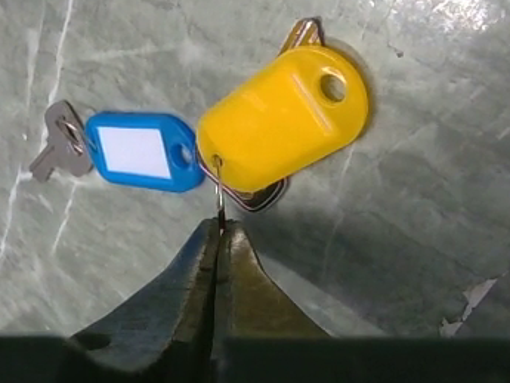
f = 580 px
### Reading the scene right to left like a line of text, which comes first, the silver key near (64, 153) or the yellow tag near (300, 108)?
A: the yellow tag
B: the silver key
A

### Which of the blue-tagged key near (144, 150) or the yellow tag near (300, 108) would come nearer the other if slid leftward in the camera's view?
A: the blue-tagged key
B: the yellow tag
B

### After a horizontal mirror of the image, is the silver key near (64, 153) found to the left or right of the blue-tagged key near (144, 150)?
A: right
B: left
A

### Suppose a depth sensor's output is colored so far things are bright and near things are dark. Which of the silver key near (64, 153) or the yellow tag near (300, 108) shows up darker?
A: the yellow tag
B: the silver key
A

